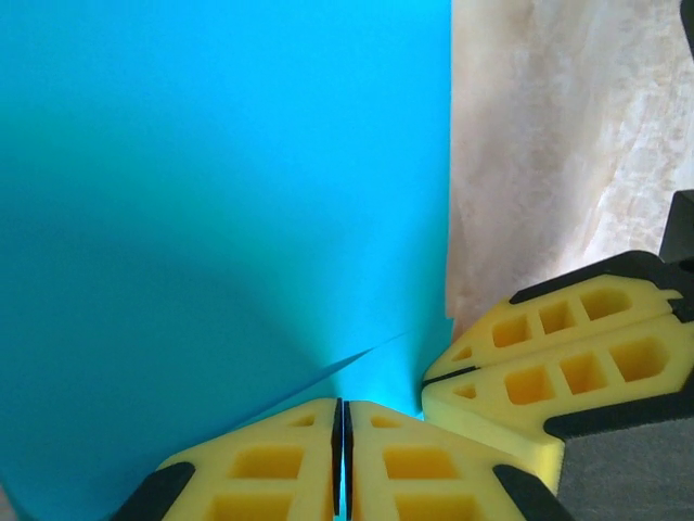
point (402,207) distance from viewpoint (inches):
4
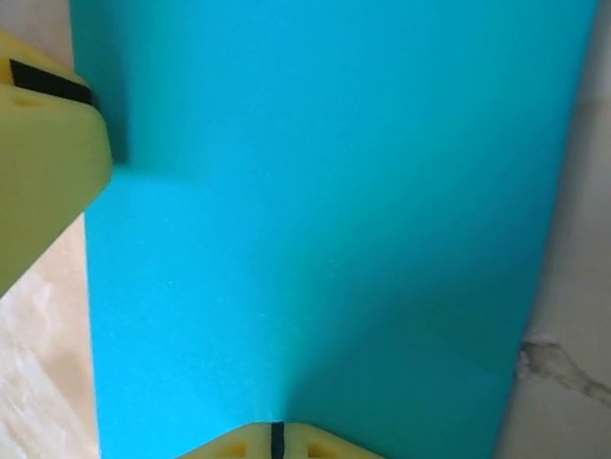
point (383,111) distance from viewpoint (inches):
3
